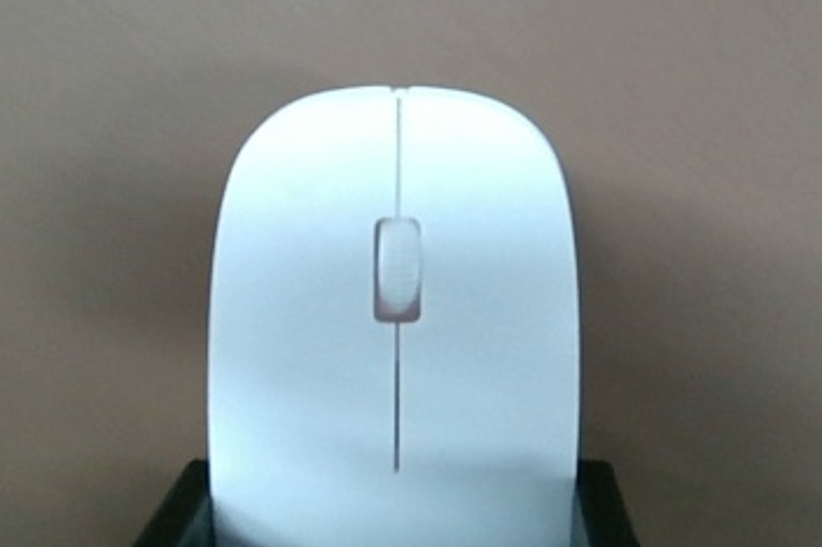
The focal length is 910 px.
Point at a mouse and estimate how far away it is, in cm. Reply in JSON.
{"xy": [395, 312], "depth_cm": 13.2}
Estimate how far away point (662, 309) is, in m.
0.196
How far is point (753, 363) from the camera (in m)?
0.200
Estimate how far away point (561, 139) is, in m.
0.189
